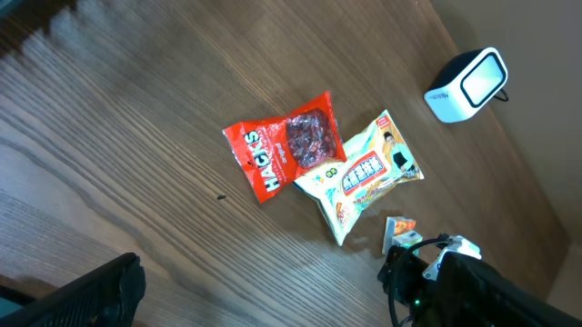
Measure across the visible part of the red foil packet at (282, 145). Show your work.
Physical size: about 15.3 cm
Opposite edges: (242, 166), (334, 120)
Apparent size = sqrt((334 - 242)^2 + (166 - 120)^2) = 103 px
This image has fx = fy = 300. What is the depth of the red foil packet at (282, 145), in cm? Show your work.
Distance = focal length * physical size / apparent size = 300 * 15.3 / 103 = 44.6 cm
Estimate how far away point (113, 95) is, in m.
0.34
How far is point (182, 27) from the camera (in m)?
0.37
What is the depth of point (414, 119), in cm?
56.3
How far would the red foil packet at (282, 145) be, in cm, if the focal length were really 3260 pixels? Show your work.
Distance = focal length * physical size / apparent size = 3260 * 15.3 / 103 = 484.3 cm
